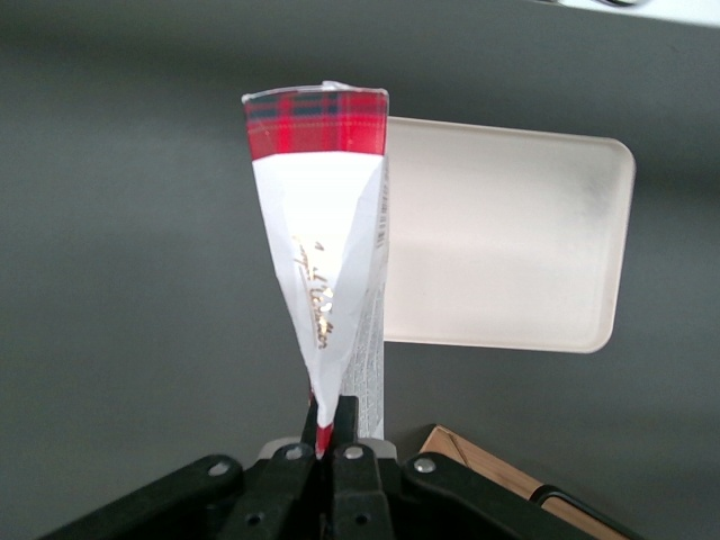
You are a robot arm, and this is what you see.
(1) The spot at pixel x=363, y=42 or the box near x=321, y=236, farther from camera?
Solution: The spot at pixel x=363, y=42.
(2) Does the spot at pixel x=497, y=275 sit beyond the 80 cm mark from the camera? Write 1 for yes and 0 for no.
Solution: 0
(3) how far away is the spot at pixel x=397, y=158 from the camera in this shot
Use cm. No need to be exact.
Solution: 52 cm.
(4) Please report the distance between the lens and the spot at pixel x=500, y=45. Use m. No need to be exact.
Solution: 0.51 m.
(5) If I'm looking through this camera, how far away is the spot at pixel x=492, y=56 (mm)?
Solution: 513 mm.
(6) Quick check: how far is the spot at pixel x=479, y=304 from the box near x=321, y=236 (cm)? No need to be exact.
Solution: 45 cm.
